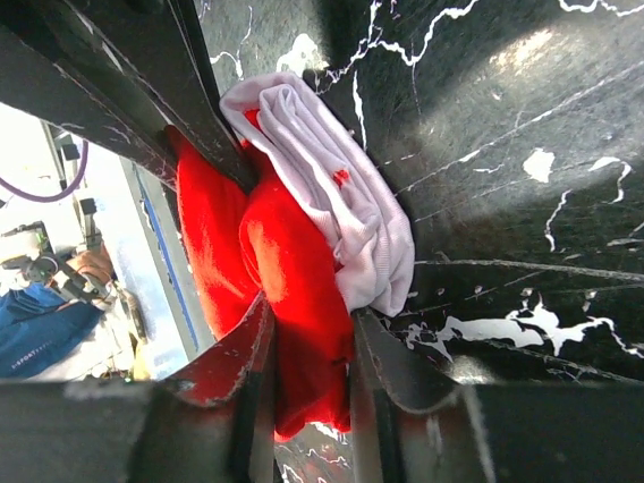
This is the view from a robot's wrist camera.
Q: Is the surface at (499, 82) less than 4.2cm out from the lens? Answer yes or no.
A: no
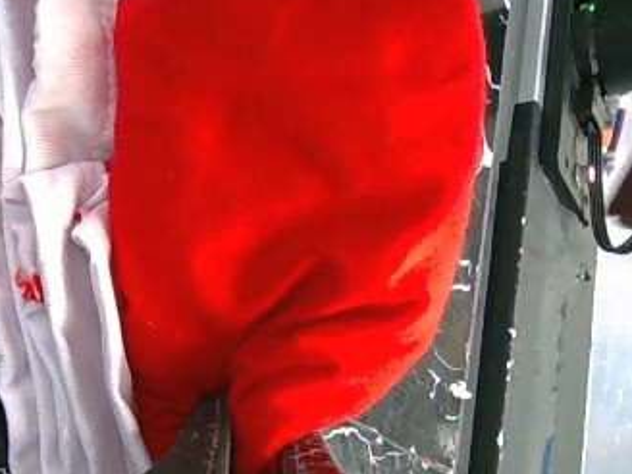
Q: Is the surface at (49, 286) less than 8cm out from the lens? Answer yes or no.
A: no
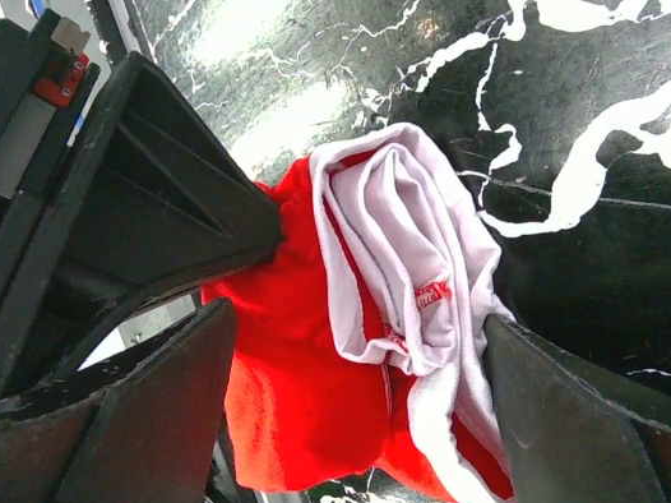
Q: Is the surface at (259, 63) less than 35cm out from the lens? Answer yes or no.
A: yes
